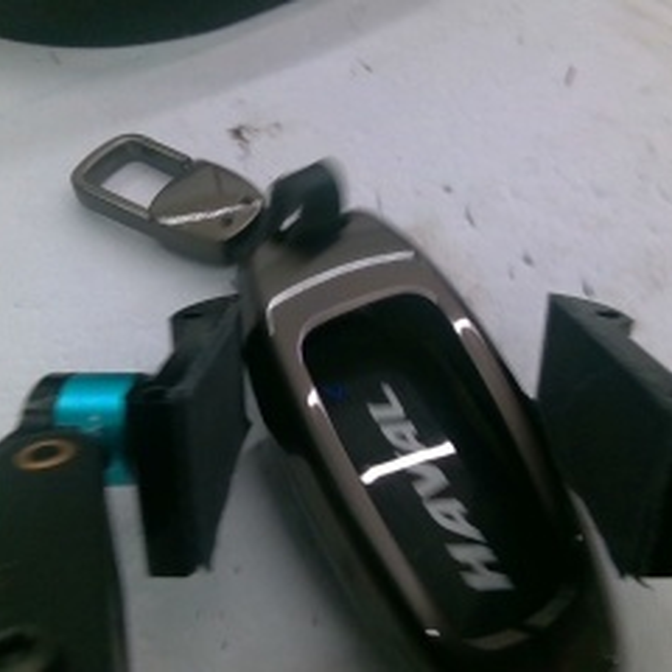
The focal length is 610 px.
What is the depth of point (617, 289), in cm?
13.1
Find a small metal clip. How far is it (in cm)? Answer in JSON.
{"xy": [200, 217], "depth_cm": 12.9}
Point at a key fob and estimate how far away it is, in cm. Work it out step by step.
Pixel: (393, 401)
Edge pixels: (313, 511), (529, 412)
Size in pixels = √((529 - 313)² + (511 - 412)²) = 238 px
Actual size ≈ 3.5 cm
Distance from the camera = focal length · actual size / size in pixels = 610 · 3.5 / 238 = 9.0 cm
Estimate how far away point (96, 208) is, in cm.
13.5
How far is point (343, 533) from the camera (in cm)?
8.3
